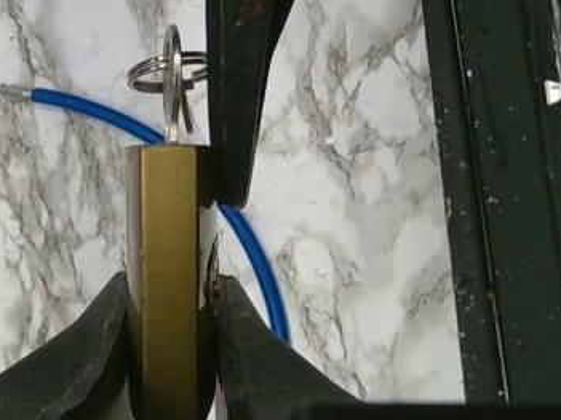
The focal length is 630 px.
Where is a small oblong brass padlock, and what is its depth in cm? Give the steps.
Position in the image: (171, 208)
Endpoints: (130, 292), (206, 291)
Apparent span = sqrt((206 - 130)**2 + (292 - 291)**2) = 76 px
Real span ~ 1.2 cm
Distance from the camera = focal length * real span / apparent span = 630 * 1.2 / 76 = 9.9 cm
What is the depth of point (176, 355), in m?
0.093
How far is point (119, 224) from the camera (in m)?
0.480
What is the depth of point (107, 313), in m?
0.115
